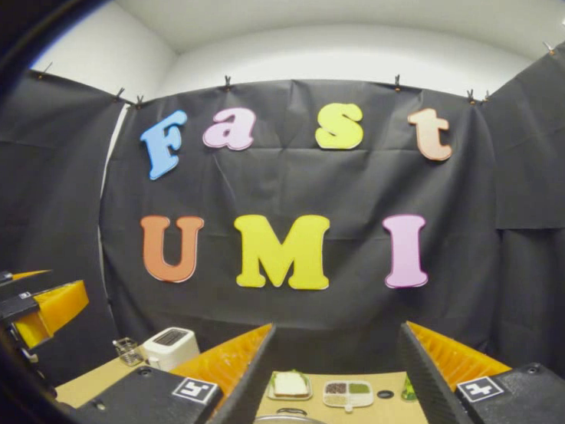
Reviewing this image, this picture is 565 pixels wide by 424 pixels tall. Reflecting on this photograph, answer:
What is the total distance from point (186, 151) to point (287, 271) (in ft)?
2.390

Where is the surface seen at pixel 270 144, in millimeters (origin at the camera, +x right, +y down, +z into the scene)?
(-61, -326, 1024)

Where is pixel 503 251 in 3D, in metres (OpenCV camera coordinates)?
(0.875, 0.163, 0.683)

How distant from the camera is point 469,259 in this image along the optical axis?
0.742m

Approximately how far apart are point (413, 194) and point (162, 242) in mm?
1030

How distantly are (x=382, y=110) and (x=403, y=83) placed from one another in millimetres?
281

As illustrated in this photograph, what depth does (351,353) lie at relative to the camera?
79.1cm

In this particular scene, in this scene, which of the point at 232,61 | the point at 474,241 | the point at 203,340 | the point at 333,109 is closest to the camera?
the point at 474,241

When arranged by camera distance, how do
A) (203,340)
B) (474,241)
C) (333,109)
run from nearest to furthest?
(474,241), (203,340), (333,109)

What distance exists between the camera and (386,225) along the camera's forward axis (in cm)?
85.4

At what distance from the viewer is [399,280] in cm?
80.6

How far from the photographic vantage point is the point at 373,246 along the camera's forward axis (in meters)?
0.856

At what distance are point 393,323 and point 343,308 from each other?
0.694ft

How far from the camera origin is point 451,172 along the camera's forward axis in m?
0.809

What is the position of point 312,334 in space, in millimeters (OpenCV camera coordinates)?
(96, 533, 836)

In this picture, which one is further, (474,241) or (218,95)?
(218,95)

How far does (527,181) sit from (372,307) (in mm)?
822

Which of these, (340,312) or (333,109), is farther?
(333,109)

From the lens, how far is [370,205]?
87.9 cm

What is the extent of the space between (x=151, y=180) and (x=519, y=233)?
4.946 ft

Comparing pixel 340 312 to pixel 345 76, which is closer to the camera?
pixel 340 312

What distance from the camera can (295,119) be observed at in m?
1.018

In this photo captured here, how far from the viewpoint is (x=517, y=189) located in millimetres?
616
